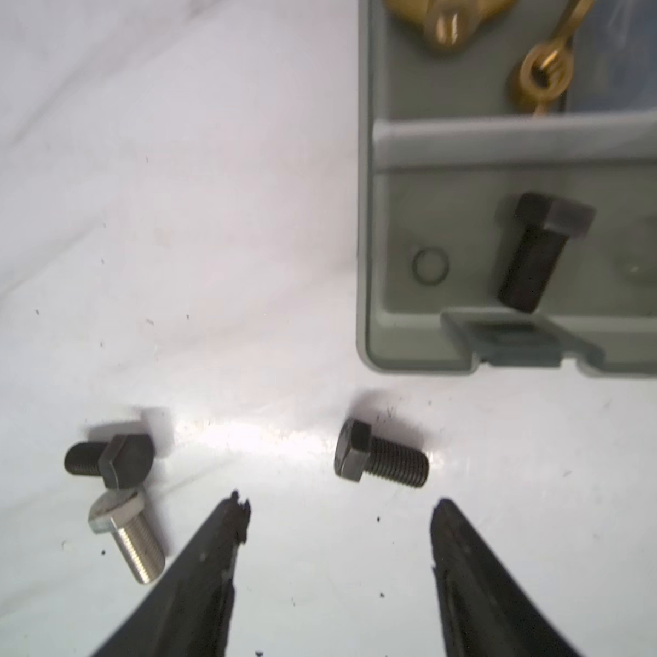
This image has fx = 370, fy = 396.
Based on the image, should the gripper go right or left to steer clear of the longer silver screw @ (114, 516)?
Answer: right
Seen in this image, does the black bolt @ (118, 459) lie right or left of the gripper?
Answer: left
